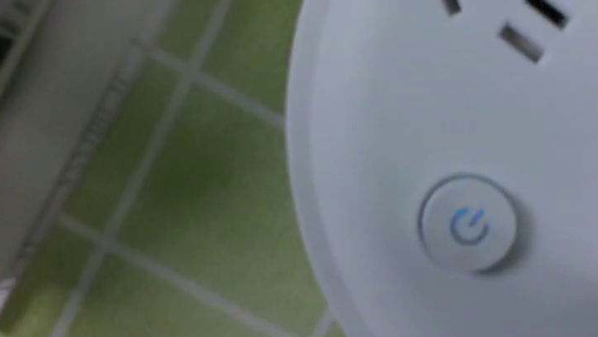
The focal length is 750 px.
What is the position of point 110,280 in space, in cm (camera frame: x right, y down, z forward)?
(-3.9, 2.3, 16.2)

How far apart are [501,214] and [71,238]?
0.288ft

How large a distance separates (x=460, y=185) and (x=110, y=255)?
0.076 metres

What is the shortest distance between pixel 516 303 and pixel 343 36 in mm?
55

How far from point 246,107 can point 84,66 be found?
0.031 meters

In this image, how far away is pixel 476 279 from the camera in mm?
129

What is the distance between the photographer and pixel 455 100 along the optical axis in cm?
12.6

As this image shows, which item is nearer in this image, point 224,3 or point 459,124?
point 459,124

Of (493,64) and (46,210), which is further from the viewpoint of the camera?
(46,210)

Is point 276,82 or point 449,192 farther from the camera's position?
point 276,82

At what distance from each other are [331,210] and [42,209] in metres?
0.062

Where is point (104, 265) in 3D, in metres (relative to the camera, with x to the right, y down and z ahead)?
(-0.040, 0.020, 0.162)

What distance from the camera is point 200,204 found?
0.158 meters

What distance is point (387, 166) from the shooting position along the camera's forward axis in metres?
0.129

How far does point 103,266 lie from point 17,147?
0.030 meters

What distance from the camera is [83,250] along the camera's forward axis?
6.35 inches

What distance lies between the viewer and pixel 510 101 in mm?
125

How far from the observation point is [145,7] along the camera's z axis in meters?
0.149

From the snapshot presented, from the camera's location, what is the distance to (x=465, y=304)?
130 mm

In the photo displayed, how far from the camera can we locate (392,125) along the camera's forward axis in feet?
0.421

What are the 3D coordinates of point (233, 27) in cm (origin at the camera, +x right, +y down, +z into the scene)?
(-1.3, -2.8, 15.3)
